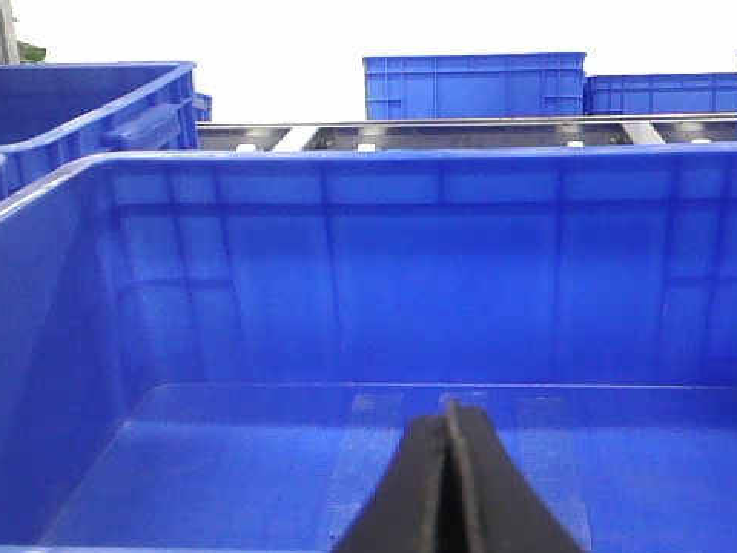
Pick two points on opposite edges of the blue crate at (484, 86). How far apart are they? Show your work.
Actual size ≈ 38.6 cm
Edges: (366, 88), (583, 83)
Size in the image = √((583 - 366)² + (88 - 83)²) = 217 px
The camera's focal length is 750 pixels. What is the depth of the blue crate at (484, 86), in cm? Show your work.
Depth = focal length × actual size / size in the image = 750 × 38.6 / 217 = 133.4 cm
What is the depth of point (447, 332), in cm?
46.9
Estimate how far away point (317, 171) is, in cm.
43.1
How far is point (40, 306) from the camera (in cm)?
37.8
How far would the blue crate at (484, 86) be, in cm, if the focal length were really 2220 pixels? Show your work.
Depth = focal length × actual size / size in the image = 2220 × 38.6 / 217 = 394.9 cm
